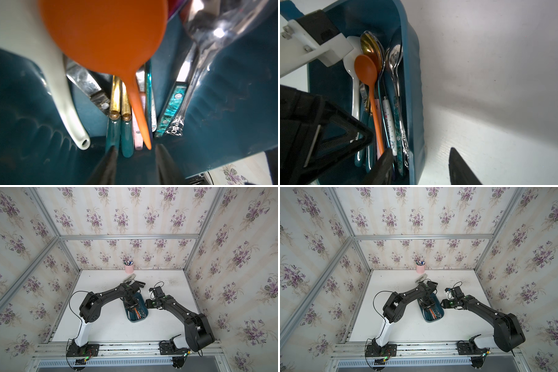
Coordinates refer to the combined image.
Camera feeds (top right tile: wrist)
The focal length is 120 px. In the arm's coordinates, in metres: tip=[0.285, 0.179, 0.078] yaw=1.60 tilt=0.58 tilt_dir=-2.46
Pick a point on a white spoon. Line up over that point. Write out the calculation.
White spoon: pixel (355, 93)
Spot straight below the gripper: (436, 127)
Gap right in the picture ≈ -0.143 m
Gap up in the picture ≈ 0.041 m
Picture right, in the arm's axes = (cos(yaw), sin(yaw)) = (cos(1.60), sin(1.60)) = (-0.029, 1.000)
Picture up, in the arm's axes = (-sin(yaw), cos(yaw)) = (-1.000, -0.029)
Move = gap right × picture right + gap up × picture up = -0.143 × (-0.029, 1.000) + 0.041 × (-1.000, -0.029) = (-0.037, -0.144) m
Target = tip + move = (0.285, 0.179) + (-0.037, -0.144) = (0.248, 0.035) m
Length of the move = √((-0.037)² + (-0.144)²) = 0.149 m
Lined up before the move (within 0.02 m)? 0.149 ≥ 0.02, so no
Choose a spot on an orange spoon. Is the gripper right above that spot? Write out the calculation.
Orange spoon: pixel (366, 71)
Spot straight below the gripper: (436, 127)
Gap right in the picture ≈ -0.107 m
Gap up in the picture ≈ 0.074 m
Picture right, in the arm's axes = (cos(yaw), sin(yaw)) = (cos(1.60), sin(1.60)) = (-0.029, 1.000)
Picture up, in the arm's axes = (-sin(yaw), cos(yaw)) = (-1.000, -0.029)
Move = gap right × picture right + gap up × picture up = -0.107 × (-0.029, 1.000) + 0.074 × (-1.000, -0.029) = (-0.071, -0.109) m
Target = tip + move = (0.285, 0.179) + (-0.071, -0.109) = (0.214, 0.070) m
Length of the move = √((-0.071)² + (-0.109)²) = 0.130 m
Lined up (within 0.02 m)? 0.130 ≥ 0.02, so no
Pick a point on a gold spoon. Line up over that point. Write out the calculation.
Gold spoon: pixel (370, 46)
Spot straight below the gripper: (436, 127)
Gap right in the picture ≈ -0.096 m
Gap up in the picture ≈ 0.108 m
Picture right, in the arm's axes = (cos(yaw), sin(yaw)) = (cos(1.60), sin(1.60)) = (-0.029, 1.000)
Picture up, in the arm's axes = (-sin(yaw), cos(yaw)) = (-1.000, -0.029)
Move = gap right × picture right + gap up × picture up = -0.096 × (-0.029, 1.000) + 0.108 × (-1.000, -0.029) = (-0.105, -0.099) m
Target = tip + move = (0.285, 0.179) + (-0.105, -0.099) = (0.180, 0.080) m
Length of the move = √((-0.105)² + (-0.099)²) = 0.144 m
Lined up before the move (within 0.02 m)? 0.144 ≥ 0.02, so no
